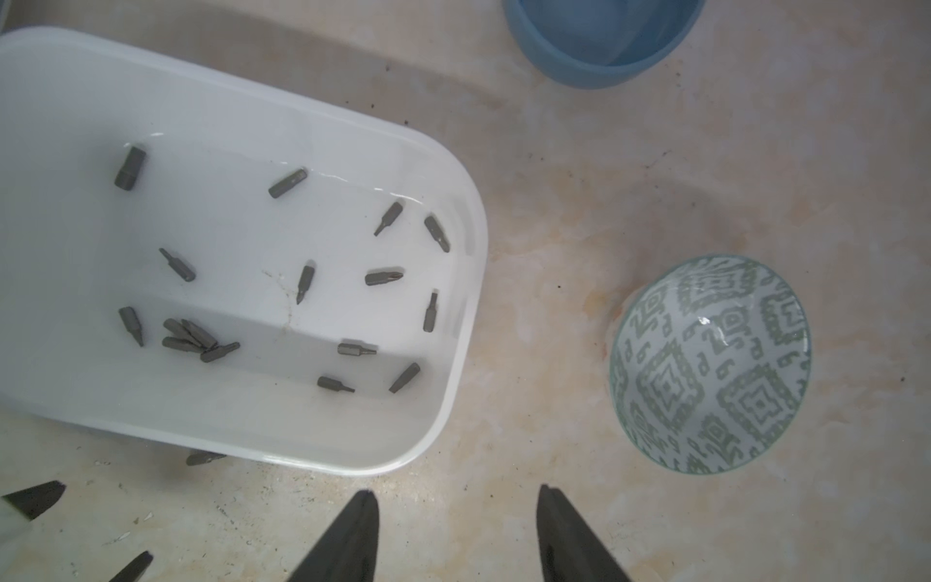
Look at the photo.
What forward advance puts the fingertips level with the grey-green patterned bowl at (709,366)? Reply in plain English.

The along-axis distance from the fingertips to the grey-green patterned bowl at (709,366) works out to 12.5 cm.

If I wanted my jaws lined up with the grey-green patterned bowl at (709,366), how far would I slide sideways? Reply in plain English.

The arm's lateral step to align the jaws with the grey-green patterned bowl at (709,366) is 17.4 cm right.

